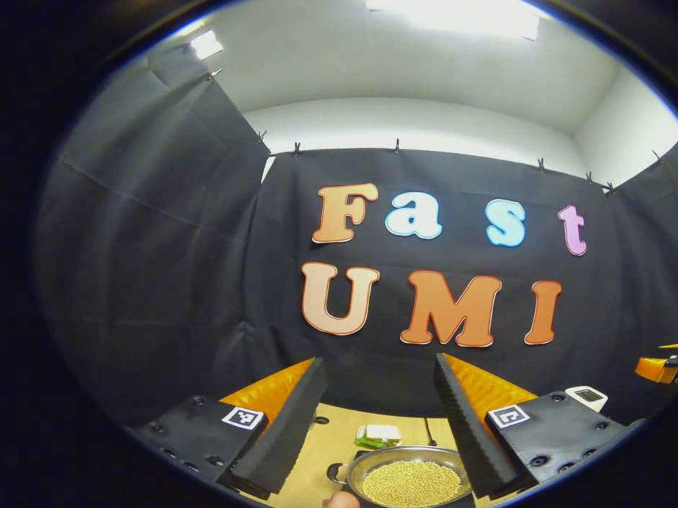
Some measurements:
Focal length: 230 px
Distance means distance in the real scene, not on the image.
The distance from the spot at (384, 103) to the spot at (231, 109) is 1.719 meters.
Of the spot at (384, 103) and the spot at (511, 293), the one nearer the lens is the spot at (511, 293).
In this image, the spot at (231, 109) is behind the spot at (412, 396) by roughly 0.128 meters.
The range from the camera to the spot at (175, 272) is 0.619 meters.
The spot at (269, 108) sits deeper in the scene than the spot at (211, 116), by 1.649 meters.
